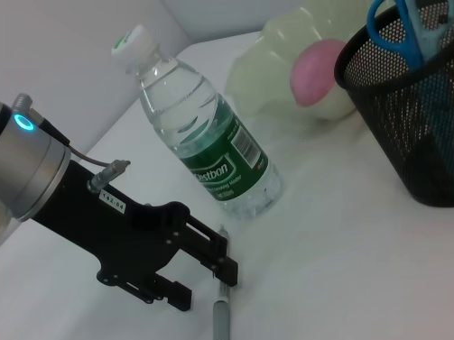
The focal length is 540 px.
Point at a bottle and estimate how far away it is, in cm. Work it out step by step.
Location: (202, 135)
Endpoints: (121, 37), (269, 206)
Size in the image = √((269 - 121)² + (206 - 37)²) = 225 px
Physical size ≈ 17.9 cm
Distance from the camera = focal length × physical size / size in the image = 540 × 17.9 / 225 = 43.0 cm
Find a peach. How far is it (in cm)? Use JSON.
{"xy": [317, 73], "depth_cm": 46.1}
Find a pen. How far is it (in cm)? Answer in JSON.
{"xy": [220, 329], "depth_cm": 38.9}
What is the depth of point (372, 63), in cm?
34.7
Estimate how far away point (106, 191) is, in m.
0.36
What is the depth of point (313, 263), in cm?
38.5
